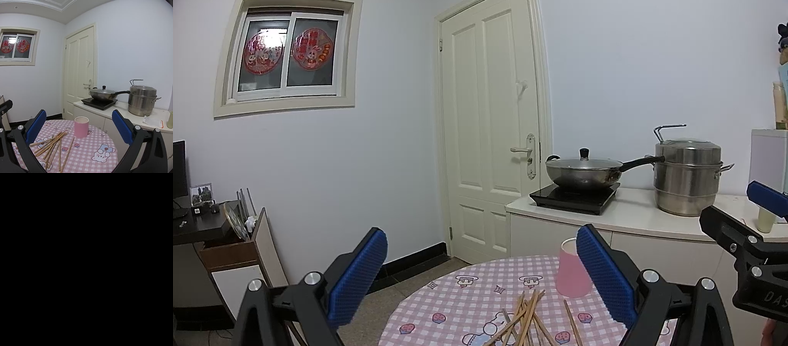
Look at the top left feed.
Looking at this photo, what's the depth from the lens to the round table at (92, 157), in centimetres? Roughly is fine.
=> 27
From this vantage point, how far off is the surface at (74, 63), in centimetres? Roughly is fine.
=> 160
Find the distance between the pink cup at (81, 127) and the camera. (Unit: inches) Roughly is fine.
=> 16
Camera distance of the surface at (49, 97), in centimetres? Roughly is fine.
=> 172
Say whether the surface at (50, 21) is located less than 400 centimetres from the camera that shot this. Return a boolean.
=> True
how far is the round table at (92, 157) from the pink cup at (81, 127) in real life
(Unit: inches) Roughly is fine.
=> 7
